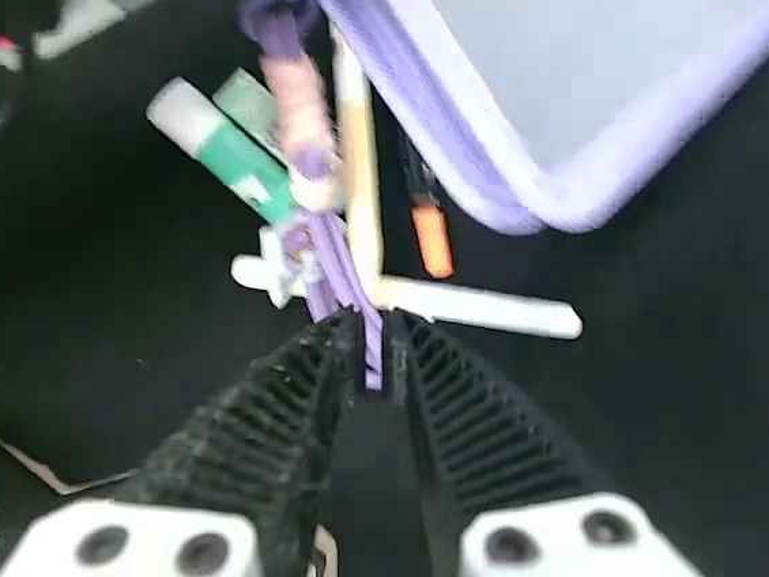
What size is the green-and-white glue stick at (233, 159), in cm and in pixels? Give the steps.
True size ~ 6.4 cm
Edge pixels: (160, 93), (292, 212)
Size in pixels = sqrt((292 - 160)**2 + (212 - 93)**2) = 178 px
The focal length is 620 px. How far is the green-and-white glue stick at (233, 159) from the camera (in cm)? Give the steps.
Distance from the camera = focal length * true size / size in pixels = 620 * 6.4 / 178 = 22.3 cm
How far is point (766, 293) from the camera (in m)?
0.28
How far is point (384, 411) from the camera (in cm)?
25.9
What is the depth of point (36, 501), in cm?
24.3
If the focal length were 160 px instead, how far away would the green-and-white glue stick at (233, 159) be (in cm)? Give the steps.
Distance from the camera = focal length * true size / size in pixels = 160 * 6.4 / 178 = 5.8 cm
